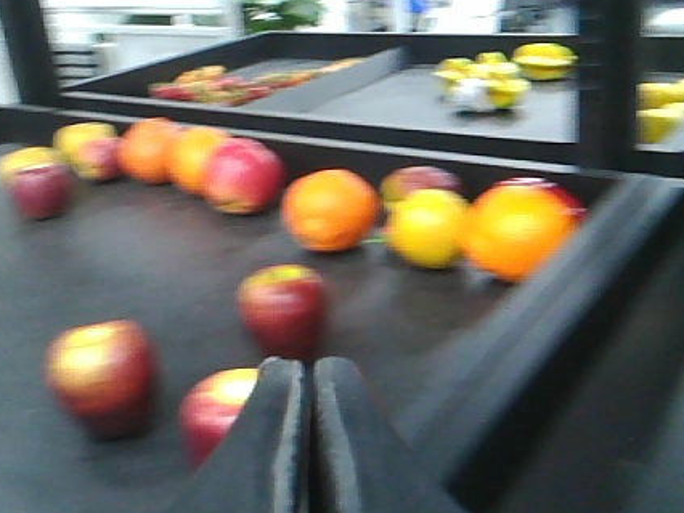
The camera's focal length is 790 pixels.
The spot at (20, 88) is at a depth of 142.7 cm.
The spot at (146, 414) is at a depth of 57.9 cm.
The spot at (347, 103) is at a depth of 153.3 cm.
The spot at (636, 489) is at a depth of 50.6 cm.
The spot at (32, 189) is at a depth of 101.5 cm.
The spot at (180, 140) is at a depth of 107.8 cm.
